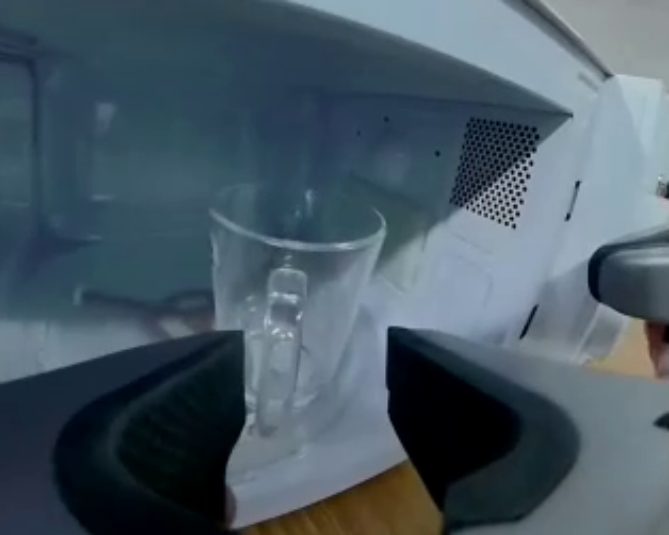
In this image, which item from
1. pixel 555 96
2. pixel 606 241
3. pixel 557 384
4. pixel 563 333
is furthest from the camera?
pixel 563 333

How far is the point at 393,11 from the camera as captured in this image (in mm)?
60

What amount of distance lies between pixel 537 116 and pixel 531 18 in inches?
2.73

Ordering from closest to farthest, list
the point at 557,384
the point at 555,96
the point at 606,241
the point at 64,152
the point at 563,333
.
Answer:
the point at 557,384 < the point at 555,96 < the point at 606,241 < the point at 563,333 < the point at 64,152

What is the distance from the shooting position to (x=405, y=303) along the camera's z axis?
256mm

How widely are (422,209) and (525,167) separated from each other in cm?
8.0

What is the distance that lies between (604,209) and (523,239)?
0.054 meters

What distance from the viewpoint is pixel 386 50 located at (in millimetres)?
79

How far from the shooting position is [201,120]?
274 millimetres

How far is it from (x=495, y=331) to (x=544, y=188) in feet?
0.307

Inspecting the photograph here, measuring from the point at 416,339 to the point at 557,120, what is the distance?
13.4cm

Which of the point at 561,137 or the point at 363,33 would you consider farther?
the point at 561,137

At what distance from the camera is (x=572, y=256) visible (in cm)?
17.6

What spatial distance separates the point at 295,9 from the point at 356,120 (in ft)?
0.773

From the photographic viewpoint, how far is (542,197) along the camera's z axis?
155 millimetres

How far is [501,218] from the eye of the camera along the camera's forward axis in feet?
0.579

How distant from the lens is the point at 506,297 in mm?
191

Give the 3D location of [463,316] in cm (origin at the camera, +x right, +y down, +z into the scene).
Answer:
(8.5, 3.5, 21.3)

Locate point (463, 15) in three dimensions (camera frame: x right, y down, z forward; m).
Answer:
(0.039, -0.069, 0.070)

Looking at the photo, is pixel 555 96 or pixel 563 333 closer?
pixel 555 96

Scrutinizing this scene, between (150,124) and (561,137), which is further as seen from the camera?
(150,124)

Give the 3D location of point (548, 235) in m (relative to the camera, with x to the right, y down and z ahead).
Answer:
(0.119, -0.012, 0.164)

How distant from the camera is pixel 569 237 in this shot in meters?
0.173
